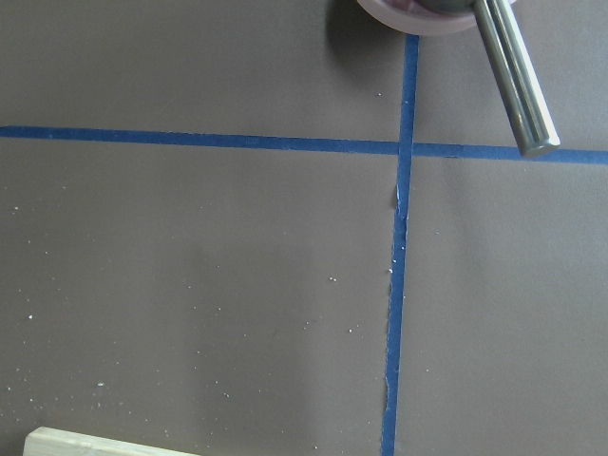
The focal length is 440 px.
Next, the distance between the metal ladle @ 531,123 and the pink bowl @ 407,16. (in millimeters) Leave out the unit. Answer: 110
